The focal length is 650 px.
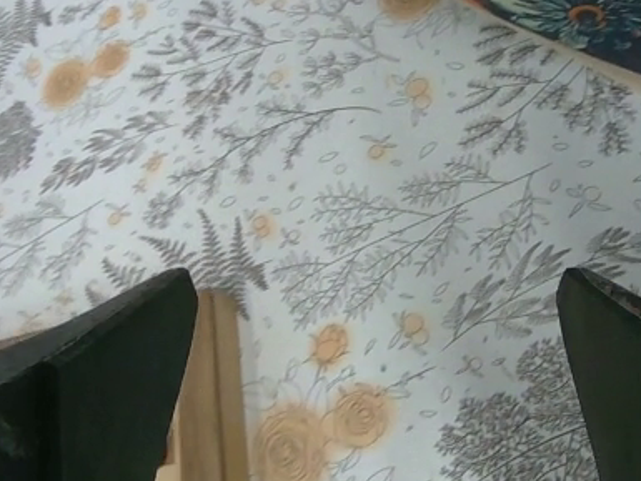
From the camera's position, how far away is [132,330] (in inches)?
4.74

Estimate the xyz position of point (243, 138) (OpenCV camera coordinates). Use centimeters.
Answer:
(-4.6, -6.2, 39.7)

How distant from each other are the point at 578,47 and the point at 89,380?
0.254 metres

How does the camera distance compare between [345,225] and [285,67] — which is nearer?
[345,225]

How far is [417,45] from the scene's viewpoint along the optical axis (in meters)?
0.362

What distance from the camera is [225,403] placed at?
0.333 meters

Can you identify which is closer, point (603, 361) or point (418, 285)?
point (603, 361)

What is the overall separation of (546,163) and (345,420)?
0.160m

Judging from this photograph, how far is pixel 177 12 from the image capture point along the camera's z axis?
0.454 m

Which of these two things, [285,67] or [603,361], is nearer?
[603,361]

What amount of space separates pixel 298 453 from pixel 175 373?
201 millimetres

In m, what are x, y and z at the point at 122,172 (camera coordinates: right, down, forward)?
(-0.127, -0.045, 0.432)

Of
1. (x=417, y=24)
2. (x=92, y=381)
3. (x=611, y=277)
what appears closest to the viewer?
(x=92, y=381)

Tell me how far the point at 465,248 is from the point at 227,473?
15.6 centimetres

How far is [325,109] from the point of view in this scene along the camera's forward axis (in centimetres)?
37.8

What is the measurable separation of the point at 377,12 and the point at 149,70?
6.52 inches

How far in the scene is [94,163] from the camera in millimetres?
446

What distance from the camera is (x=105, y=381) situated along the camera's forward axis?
110 mm

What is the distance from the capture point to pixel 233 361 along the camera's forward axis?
13.79 inches

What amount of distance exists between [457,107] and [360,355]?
139 millimetres

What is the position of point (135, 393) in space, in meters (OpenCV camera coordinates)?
(-0.033, 0.028, 0.123)

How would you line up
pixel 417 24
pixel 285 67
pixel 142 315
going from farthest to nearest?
pixel 285 67
pixel 417 24
pixel 142 315

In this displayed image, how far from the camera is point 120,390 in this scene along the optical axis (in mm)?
116
